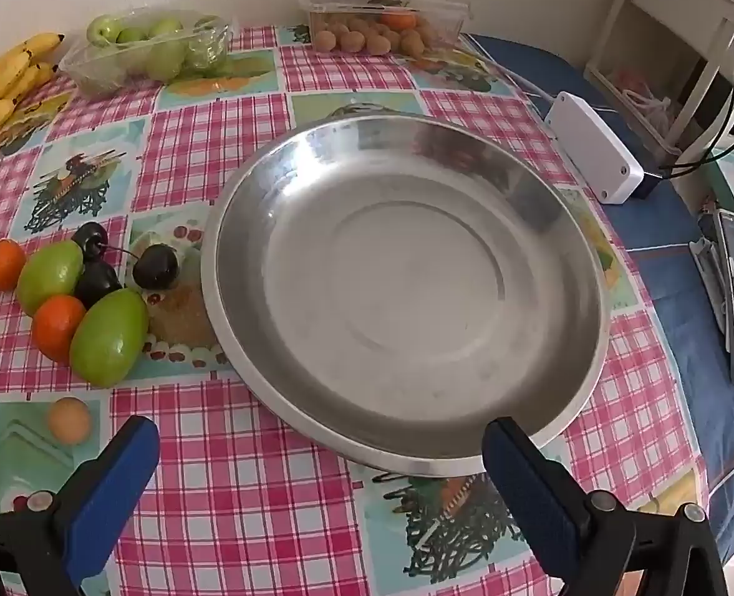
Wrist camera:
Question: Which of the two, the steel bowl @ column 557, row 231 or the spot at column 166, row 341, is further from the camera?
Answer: The steel bowl @ column 557, row 231

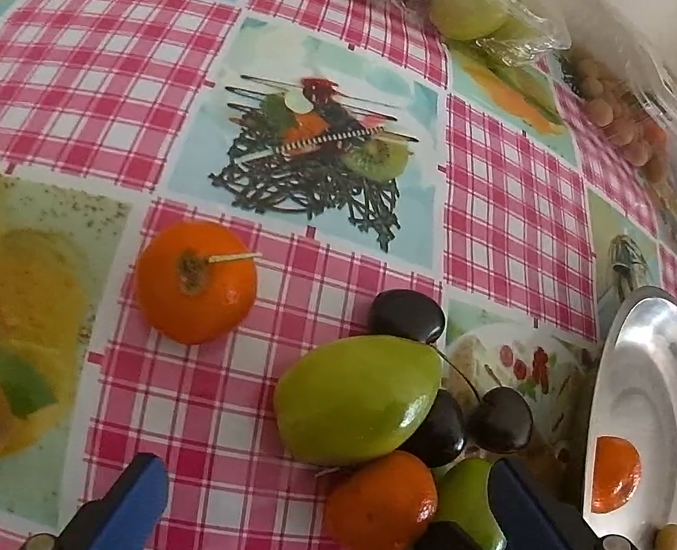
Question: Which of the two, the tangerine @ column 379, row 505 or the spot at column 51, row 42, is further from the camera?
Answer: The spot at column 51, row 42

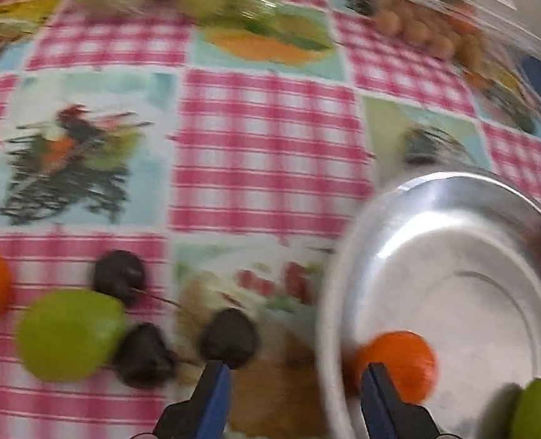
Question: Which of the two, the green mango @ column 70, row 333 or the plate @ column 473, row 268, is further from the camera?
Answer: The plate

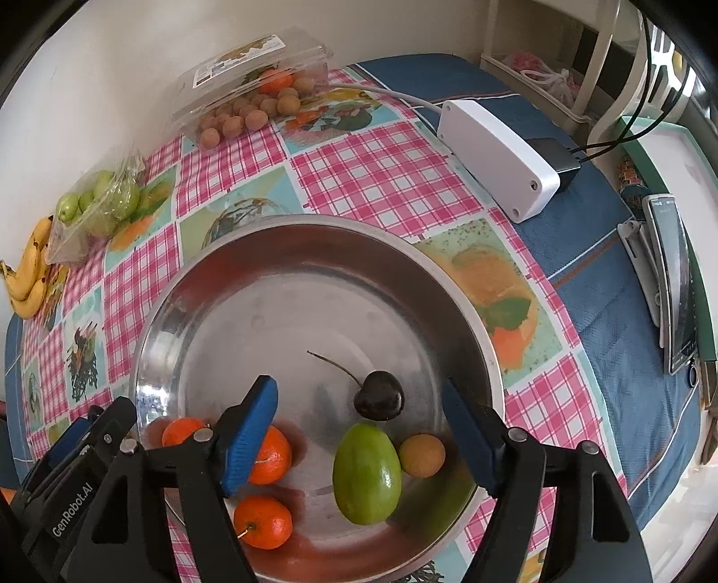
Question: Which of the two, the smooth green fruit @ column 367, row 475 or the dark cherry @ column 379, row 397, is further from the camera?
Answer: The dark cherry

